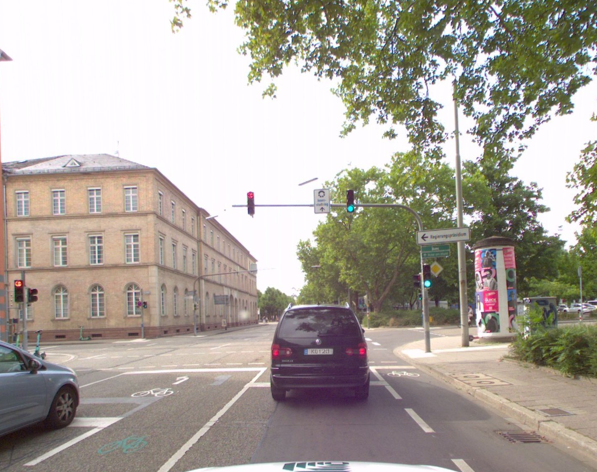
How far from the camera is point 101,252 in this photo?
34.3 meters

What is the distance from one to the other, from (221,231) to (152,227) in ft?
74.2

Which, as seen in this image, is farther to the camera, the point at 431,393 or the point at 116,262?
the point at 116,262

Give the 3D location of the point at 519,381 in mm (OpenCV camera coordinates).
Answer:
(4297, 2763, 7382)

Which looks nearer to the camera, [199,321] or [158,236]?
[158,236]

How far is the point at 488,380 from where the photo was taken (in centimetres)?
772

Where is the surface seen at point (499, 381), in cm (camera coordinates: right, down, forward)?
(396, 282, 749)

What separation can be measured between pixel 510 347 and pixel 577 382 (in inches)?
134

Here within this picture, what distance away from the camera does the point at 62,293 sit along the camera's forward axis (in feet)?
110

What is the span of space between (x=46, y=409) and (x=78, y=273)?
31759 millimetres

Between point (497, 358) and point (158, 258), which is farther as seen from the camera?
point (158, 258)

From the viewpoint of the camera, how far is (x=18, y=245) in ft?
114

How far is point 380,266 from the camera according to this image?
38011 mm

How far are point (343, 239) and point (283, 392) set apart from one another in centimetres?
3149

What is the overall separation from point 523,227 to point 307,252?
31145 millimetres

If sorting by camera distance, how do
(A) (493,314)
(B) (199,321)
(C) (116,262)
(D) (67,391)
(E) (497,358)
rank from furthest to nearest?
(B) (199,321)
(C) (116,262)
(A) (493,314)
(E) (497,358)
(D) (67,391)

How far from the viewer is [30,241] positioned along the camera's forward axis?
3402 cm

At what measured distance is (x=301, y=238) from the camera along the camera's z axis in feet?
199

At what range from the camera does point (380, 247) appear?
35599 mm

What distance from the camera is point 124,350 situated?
817 inches

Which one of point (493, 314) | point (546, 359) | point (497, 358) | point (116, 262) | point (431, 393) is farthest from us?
point (116, 262)

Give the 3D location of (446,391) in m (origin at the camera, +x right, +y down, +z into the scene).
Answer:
(2.86, 2.94, 7.36)

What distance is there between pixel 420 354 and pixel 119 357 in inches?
486
